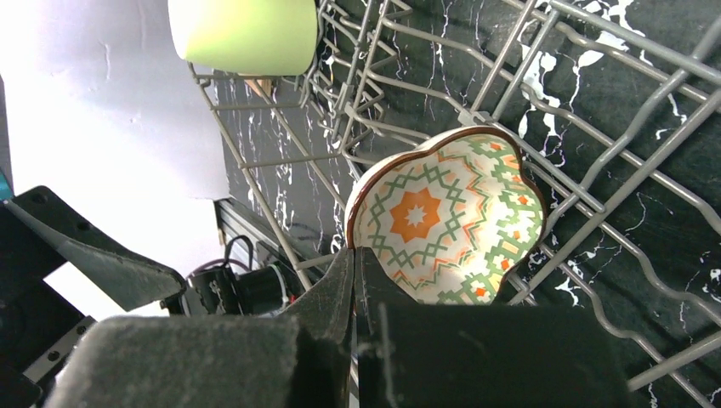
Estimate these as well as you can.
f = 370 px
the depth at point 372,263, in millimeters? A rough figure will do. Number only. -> 122
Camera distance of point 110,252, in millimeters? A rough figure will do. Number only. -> 224
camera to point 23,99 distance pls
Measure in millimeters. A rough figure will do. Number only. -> 542
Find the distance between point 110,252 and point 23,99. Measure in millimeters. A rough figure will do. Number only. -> 508
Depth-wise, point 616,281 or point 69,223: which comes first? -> point 616,281
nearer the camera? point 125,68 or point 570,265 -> point 570,265
